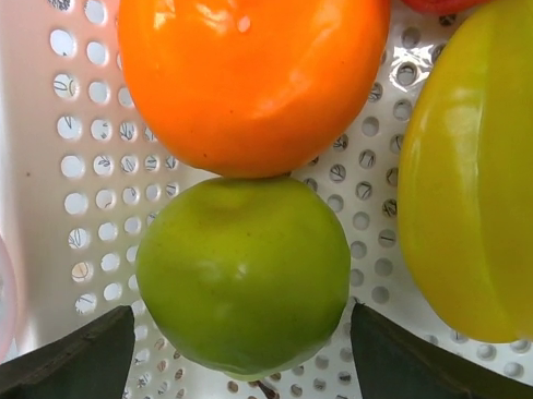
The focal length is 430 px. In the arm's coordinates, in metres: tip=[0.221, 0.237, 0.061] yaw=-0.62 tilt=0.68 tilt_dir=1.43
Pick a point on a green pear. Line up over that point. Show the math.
Green pear: at (244, 258)
Where the gripper would land: (242, 316)
Error right in the image ~ 0.010 m
Error up in the image ~ 0.028 m
Image right, in the arm's axes = (cos(yaw), sin(yaw)) = (cos(-0.62), sin(-0.62)) = (0.814, -0.581)
Image up, in the arm's axes = (-sin(yaw), cos(yaw)) = (0.581, 0.814)
Move = error right * image right + error up * image up = 0.010 * (0.814, -0.581) + 0.028 * (0.581, 0.814) = (0.024, 0.017) m
Goal = tip + move = (0.221, 0.237) + (0.024, 0.017) = (0.245, 0.254) m
Length of the move = sqrt(0.024**2 + 0.017**2) = 0.029 m
Lined up to begin with (within 0.02 m)? 0.029 >= 0.02, so no
